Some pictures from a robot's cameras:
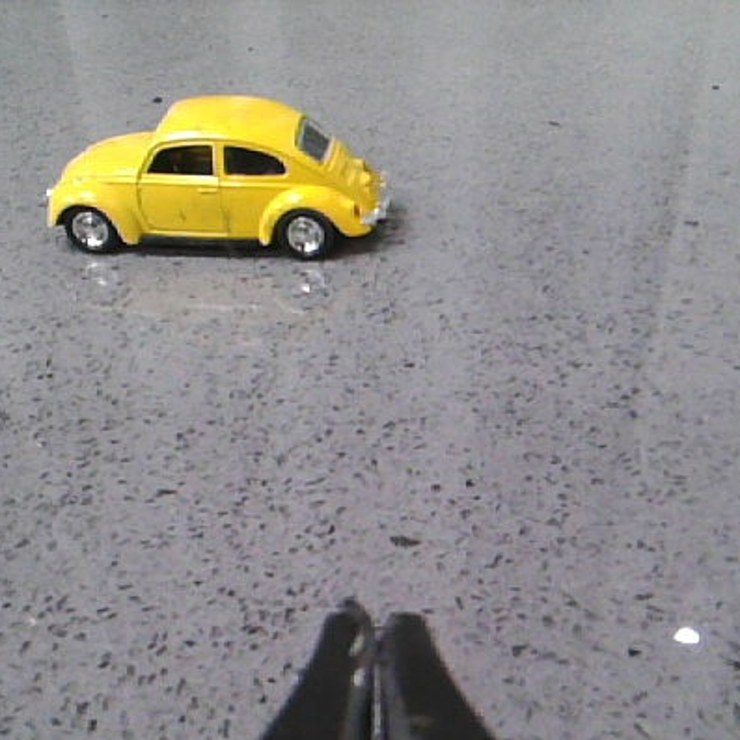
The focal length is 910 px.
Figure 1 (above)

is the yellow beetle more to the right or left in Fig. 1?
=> left
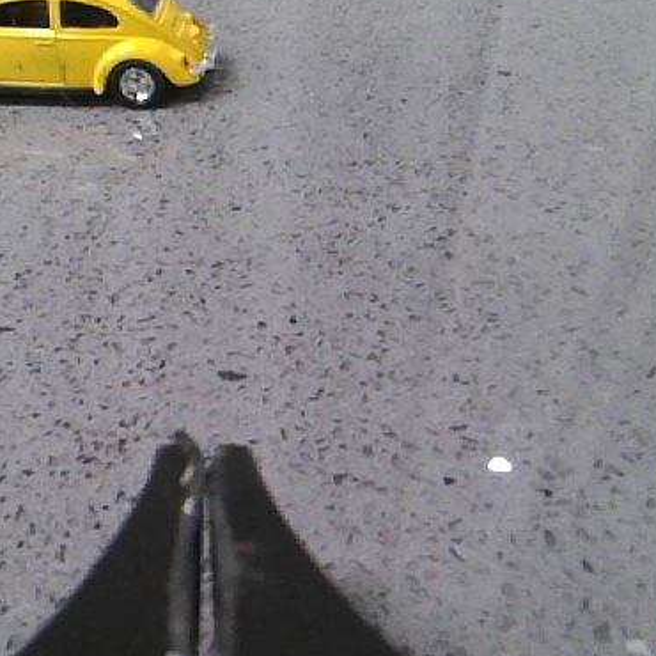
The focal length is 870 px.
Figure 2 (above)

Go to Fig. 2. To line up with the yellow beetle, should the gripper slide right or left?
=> left
